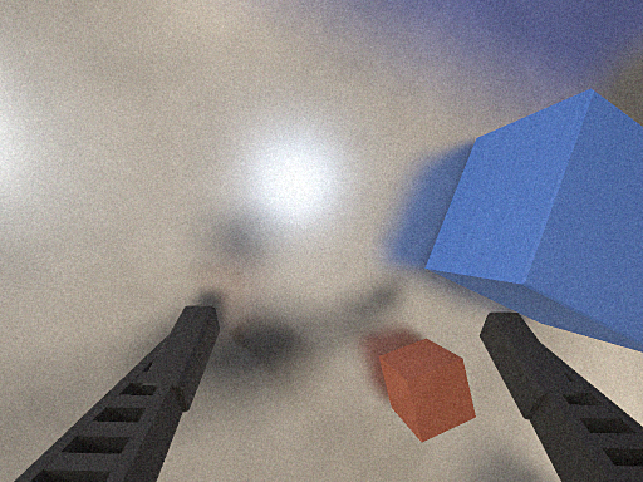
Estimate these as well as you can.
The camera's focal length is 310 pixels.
how far away is the block at column 427, row 388 from the camera in this shot
Give it in cm. No need to be exact. 12
Distance from the box at column 554, row 220 to the block at column 427, row 388, in cm? No need to be exact. 7
Point column 310, row 19 further away than the box at column 554, row 220? yes
